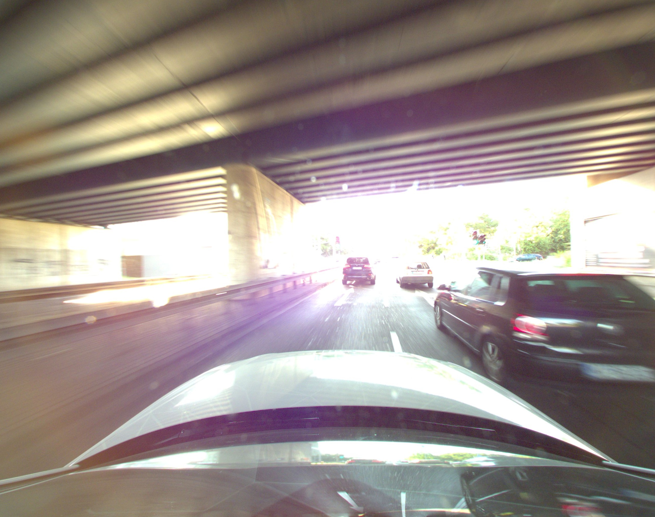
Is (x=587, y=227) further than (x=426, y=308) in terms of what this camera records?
Yes

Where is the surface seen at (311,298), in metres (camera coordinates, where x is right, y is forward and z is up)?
(-0.78, 9.38, -1.57)

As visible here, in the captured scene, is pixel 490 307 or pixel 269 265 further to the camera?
pixel 269 265

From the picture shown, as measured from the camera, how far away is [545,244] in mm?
49508

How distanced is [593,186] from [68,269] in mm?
34678

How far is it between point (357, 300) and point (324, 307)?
1817 millimetres

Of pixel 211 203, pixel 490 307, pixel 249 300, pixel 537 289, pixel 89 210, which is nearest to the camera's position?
pixel 537 289

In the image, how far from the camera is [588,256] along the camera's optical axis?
12.3 m

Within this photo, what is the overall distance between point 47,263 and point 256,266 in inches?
805

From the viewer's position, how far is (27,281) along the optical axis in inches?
670

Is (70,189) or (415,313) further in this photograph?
(70,189)

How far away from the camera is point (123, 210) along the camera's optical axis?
17506mm

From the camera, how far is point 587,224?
40.3 ft

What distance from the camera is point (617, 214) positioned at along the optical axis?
1070 cm

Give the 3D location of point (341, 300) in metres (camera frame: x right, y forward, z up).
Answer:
(0.35, 8.96, -1.56)

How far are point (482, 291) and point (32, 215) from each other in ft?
91.5

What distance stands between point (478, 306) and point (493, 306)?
9.8 inches

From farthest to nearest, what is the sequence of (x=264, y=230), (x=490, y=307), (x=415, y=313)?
(x=264, y=230)
(x=415, y=313)
(x=490, y=307)

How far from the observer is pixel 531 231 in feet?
136

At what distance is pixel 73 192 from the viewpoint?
1290cm

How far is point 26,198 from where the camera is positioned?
566 inches

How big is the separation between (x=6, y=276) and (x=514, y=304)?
88.4ft

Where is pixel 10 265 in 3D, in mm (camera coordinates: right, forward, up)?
(-21368, 16293, -565)
